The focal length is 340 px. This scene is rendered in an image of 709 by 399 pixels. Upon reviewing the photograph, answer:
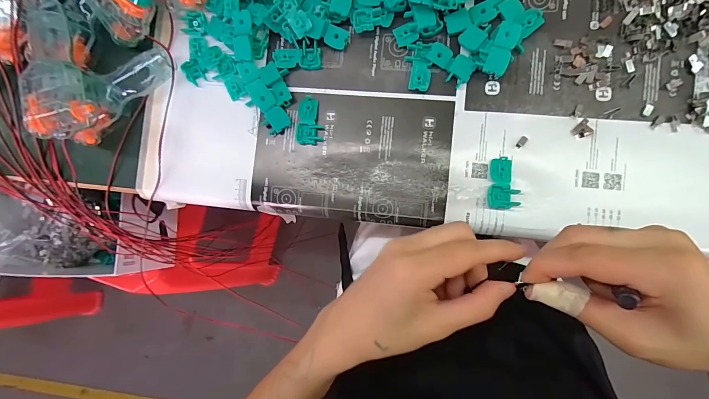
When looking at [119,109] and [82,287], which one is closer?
[119,109]

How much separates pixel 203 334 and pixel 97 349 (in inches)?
11.50

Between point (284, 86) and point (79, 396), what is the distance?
4.302ft

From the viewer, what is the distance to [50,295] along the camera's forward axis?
98.3 centimetres

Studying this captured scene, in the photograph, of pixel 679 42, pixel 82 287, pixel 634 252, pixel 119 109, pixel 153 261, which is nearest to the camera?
pixel 634 252

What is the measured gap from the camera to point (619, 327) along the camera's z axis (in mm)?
186

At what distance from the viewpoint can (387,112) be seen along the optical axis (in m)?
0.31

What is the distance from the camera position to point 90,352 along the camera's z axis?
987mm

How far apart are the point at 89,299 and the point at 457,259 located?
4.267 feet

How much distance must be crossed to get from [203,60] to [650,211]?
42.1cm

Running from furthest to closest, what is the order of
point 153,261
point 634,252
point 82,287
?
1. point 82,287
2. point 153,261
3. point 634,252

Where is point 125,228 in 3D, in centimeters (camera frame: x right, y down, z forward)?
(-31.9, 4.0, 48.5)

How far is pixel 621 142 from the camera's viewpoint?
0.917 feet

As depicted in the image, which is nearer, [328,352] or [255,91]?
[328,352]

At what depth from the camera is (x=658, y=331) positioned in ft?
0.58

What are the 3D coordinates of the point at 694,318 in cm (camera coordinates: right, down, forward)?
(17.0, 5.9, 16.6)

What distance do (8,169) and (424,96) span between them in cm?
42.2

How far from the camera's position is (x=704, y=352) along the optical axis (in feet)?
0.56

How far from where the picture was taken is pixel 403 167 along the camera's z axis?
307mm

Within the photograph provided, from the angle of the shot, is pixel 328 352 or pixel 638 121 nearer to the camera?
pixel 328 352

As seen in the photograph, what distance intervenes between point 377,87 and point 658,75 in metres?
0.23

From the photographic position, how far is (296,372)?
10.08 inches

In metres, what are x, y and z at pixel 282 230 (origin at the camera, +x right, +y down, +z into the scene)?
(-0.203, 0.088, 0.973)
